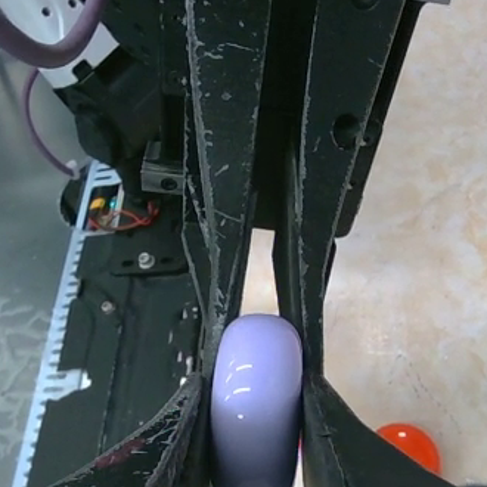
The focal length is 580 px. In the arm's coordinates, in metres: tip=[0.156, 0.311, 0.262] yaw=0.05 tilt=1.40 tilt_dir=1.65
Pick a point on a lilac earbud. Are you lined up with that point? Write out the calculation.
Lilac earbud: at (258, 365)
Where the gripper would land, going straight down: (262, 385)
Gap right in the image ~ 0.004 m
Gap up in the image ~ -0.005 m, ignoring height (the point only appears above the landing spot because of the viewpoint)
Image right, in the arm's axes = (cos(yaw), sin(yaw)) = (cos(0.05), sin(0.05)) = (0.999, 0.050)
Image up, in the arm's axes = (-sin(yaw), cos(yaw)) = (-0.050, 0.999)
Move = gap right * image right + gap up * image up = 0.004 * (0.999, 0.050) + (-0.005) * (-0.050, 0.999) = (0.004, -0.005) m
Target = tip + move = (0.156, 0.311) + (0.004, -0.005) = (0.160, 0.306) m
Length of the move = sqrt(0.004**2 + (-0.005)**2) = 0.006 m
Lined up (within 0.02 m)? 0.006 < 0.02, so yes
